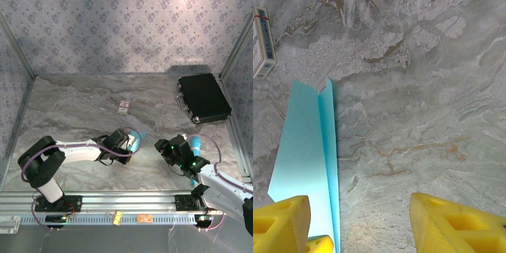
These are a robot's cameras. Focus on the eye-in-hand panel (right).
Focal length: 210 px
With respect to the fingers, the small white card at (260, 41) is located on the left.
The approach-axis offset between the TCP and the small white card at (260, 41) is 9.8 in.
